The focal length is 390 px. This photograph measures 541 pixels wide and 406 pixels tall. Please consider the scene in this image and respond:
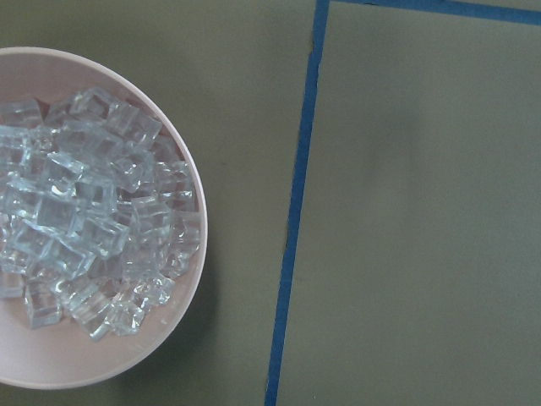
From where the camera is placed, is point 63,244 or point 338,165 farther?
point 338,165

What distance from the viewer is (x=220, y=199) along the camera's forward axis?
1.045ft

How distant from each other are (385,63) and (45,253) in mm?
285

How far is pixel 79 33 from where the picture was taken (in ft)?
1.008

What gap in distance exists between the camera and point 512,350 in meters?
0.326

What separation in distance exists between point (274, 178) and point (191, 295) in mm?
124

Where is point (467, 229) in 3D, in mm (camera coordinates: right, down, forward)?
(158, 23, 316)

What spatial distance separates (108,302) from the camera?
282mm

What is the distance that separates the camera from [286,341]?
0.331 metres

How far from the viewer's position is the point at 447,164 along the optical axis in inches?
12.20

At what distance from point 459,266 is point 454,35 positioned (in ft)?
0.597

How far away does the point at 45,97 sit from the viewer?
26.7 centimetres

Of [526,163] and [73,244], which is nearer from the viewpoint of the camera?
[73,244]

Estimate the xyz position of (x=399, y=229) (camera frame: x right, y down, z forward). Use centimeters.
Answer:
(10.4, 2.3, 31.7)

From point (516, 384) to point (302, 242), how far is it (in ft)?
0.718

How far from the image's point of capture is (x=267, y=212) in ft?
1.046

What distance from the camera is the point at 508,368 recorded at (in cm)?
32.8

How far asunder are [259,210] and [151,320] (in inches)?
4.55

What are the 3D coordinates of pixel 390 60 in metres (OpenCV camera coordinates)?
(0.092, -0.109, 0.302)

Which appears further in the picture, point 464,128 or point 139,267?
point 464,128

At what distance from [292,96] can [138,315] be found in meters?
0.200
